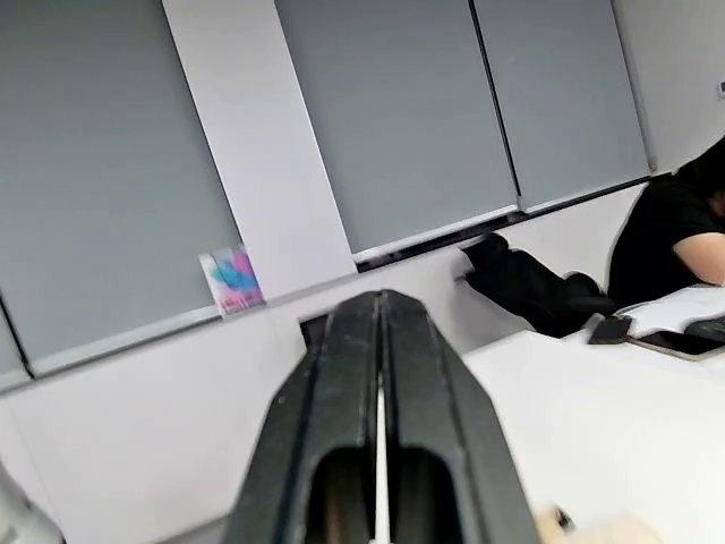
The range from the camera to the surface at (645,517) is 31 cm.
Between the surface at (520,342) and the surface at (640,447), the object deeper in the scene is the surface at (520,342).
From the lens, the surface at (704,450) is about 35 cm away.
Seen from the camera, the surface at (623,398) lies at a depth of 48 cm.
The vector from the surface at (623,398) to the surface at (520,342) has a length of 30 cm.
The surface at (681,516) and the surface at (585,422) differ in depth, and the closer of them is the surface at (681,516).
